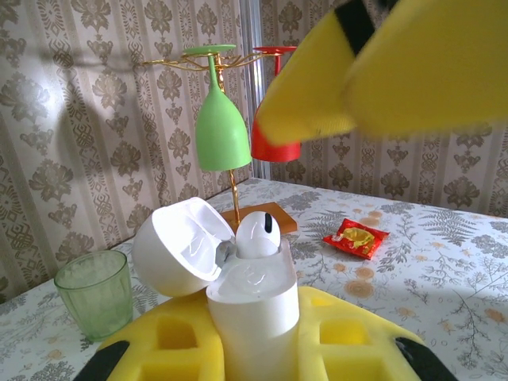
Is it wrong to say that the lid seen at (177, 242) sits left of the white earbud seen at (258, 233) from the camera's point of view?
no

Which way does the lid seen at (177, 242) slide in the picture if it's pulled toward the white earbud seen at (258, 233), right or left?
right

